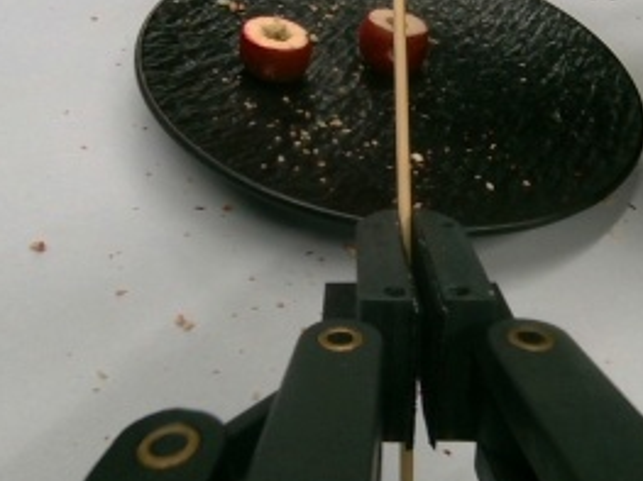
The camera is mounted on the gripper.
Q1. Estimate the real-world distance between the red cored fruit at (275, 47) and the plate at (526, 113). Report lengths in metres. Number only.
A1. 0.108

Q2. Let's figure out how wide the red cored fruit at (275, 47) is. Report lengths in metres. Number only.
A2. 0.028

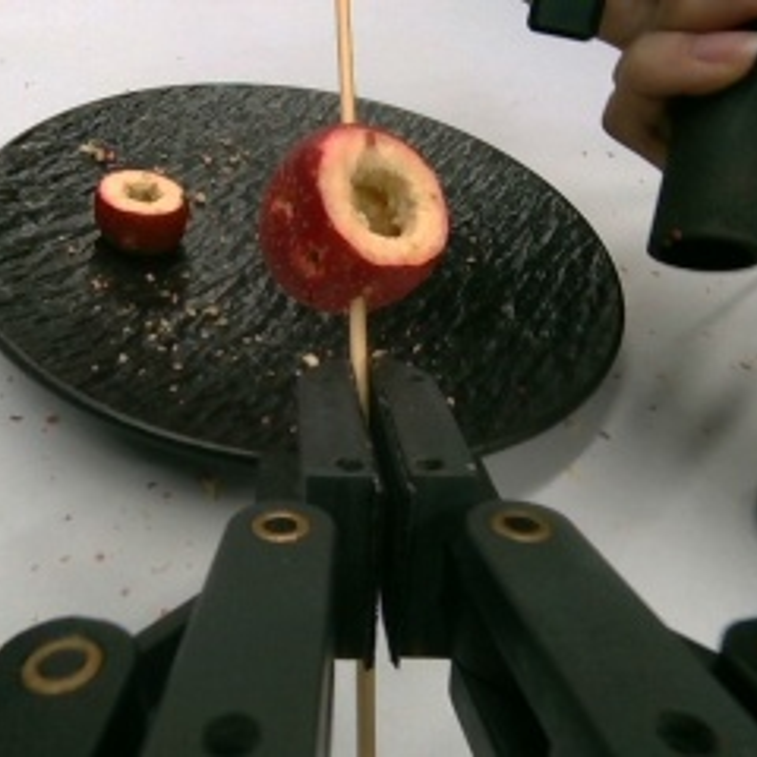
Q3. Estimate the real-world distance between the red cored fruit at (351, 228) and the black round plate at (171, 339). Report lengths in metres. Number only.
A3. 0.110

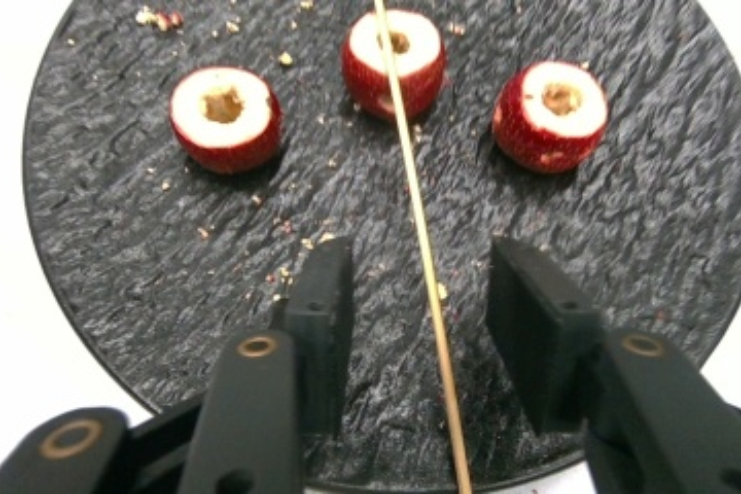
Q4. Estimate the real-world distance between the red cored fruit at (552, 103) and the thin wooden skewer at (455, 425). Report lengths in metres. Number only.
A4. 0.092

